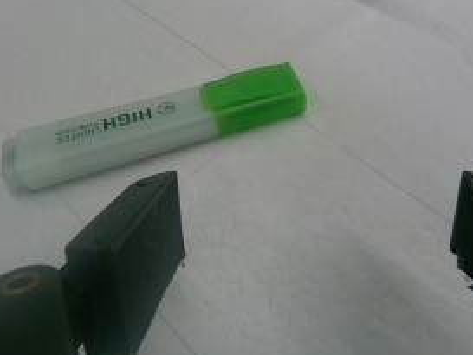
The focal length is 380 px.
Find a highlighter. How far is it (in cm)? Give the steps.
Pixel: (155, 125)
Edges: (1, 167), (303, 87)
Apparent span = sqrt((303 - 1)**2 + (167 - 87)**2) = 312 px
Physical span ~ 12.4 cm
Depth = focal length * physical span / apparent span = 380 * 12.4 / 312 = 15.1 cm
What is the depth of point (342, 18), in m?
0.206
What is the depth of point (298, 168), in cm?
15.6
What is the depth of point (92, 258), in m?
0.065
